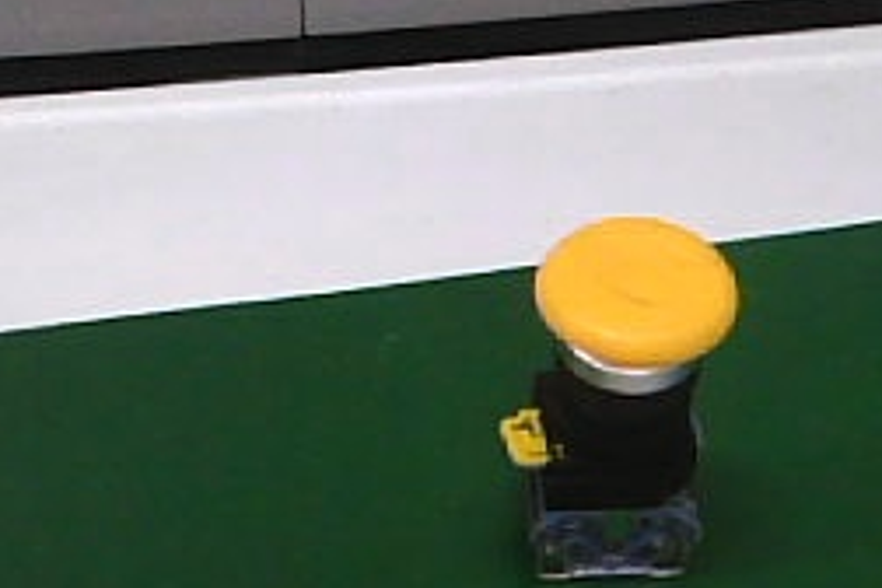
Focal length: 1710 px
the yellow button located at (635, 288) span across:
1.5 in.
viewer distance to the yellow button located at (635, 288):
12.6 in.
